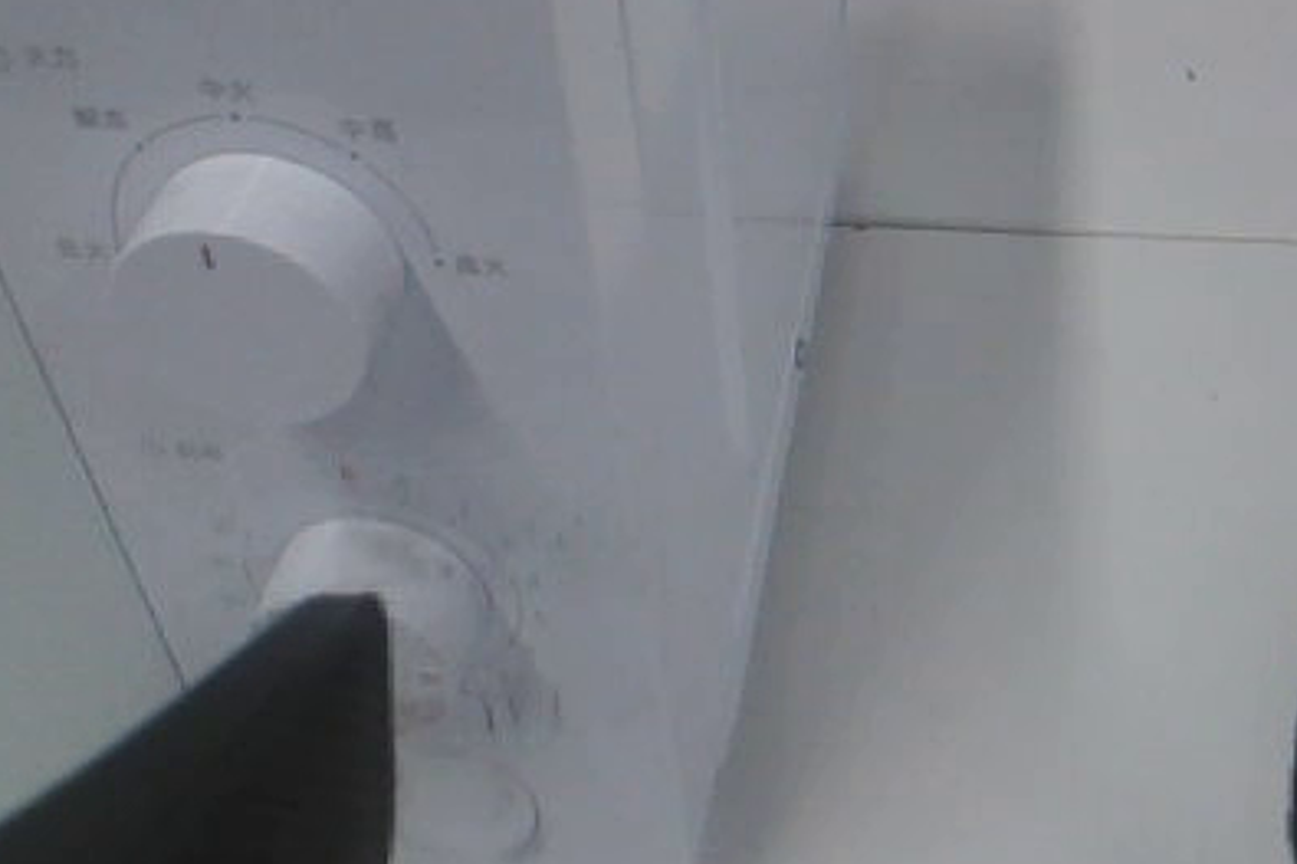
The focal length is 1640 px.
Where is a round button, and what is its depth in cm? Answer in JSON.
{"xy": [254, 274], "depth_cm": 22.3}
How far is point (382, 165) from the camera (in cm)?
22.9
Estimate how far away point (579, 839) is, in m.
0.33
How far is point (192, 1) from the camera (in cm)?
21.6
